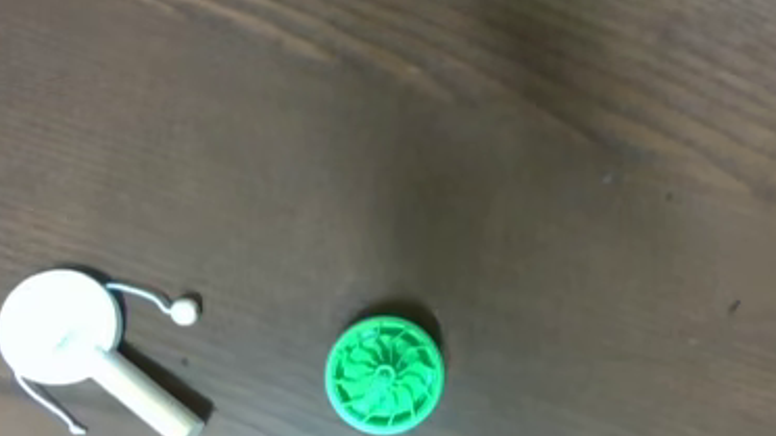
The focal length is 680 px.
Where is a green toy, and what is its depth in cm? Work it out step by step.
Position in the image: (382, 376)
Edges: (326, 376), (443, 376)
Size in pixels = 443 − 326 = 117 px
Real size ≈ 5.1 cm
Depth = focal length × real size ÷ size in pixels = 680 × 5.1 ÷ 117 = 29.6 cm
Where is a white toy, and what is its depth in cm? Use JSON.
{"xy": [65, 328], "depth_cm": 29.8}
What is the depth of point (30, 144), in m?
0.310
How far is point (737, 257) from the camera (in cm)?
34.8
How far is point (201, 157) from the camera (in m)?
0.319
